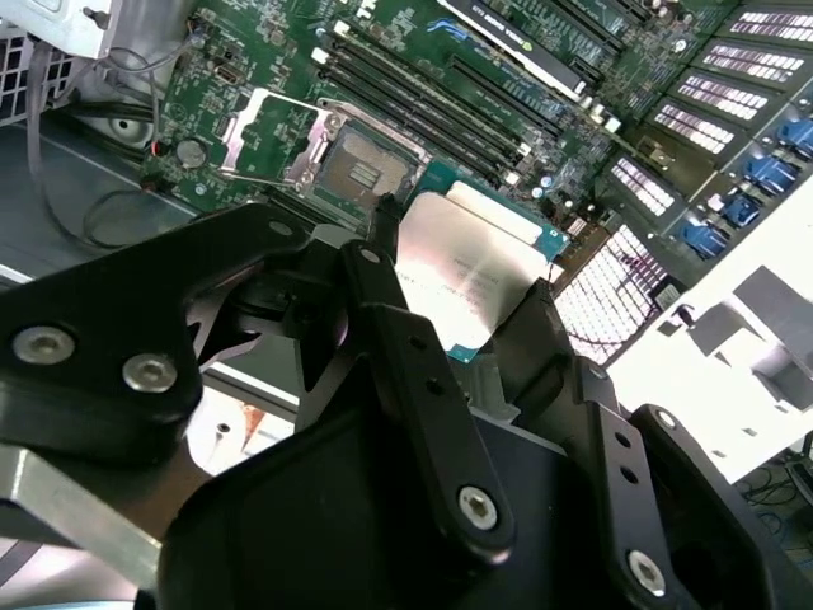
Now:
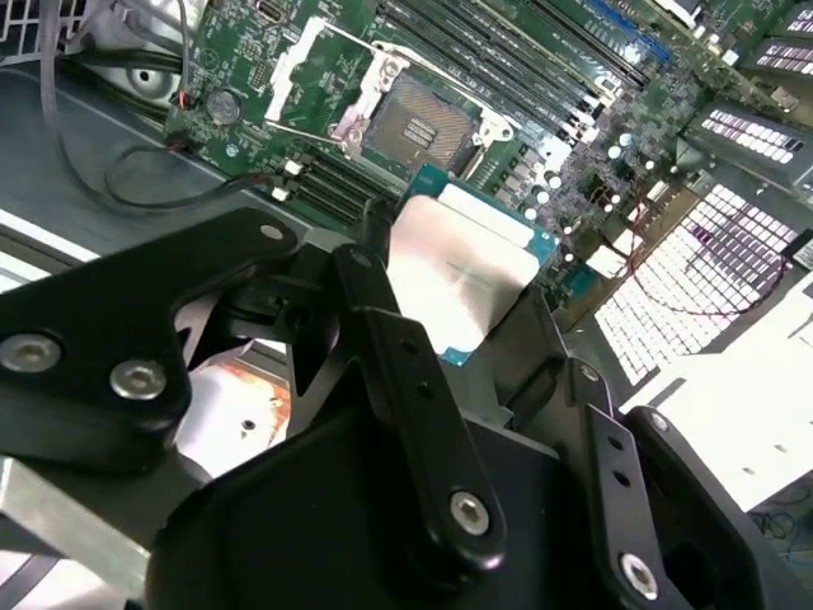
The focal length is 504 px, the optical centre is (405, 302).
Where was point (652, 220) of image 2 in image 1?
[574, 251]
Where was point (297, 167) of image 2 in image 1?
hidden
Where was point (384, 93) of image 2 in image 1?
[330, 141]
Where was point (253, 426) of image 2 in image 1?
[228, 429]
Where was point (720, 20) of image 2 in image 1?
[623, 81]
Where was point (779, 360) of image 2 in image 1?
[709, 373]
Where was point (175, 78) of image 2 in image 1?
[150, 126]
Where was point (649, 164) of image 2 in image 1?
[568, 203]
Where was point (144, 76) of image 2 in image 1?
[123, 125]
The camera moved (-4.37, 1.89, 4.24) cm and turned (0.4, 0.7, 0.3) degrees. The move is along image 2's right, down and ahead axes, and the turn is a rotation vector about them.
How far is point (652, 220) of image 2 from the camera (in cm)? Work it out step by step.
Same point in image 1: (574, 251)
Lens distortion: small
With the camera's turn undone = (574, 251) rotated by (-0.4, -0.7, -0.3) degrees = (567, 254)
Disparity in x = 567 - 652 = -85 px
Pixels from centre = 567 - 405 = 162 px
Depth = (focal length · move right - pixels from centre · move ahead) / disparity = (504 · (-4.37) - 162 · 4.24) / (-85) = (-2202.48 - 686.88) / (-85) = -2889.36 / (-85) = 34.0 cm
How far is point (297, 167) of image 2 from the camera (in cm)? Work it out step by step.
Same point in image 1: hidden, so can't triangulate
Depth ≈ 31.5 cm
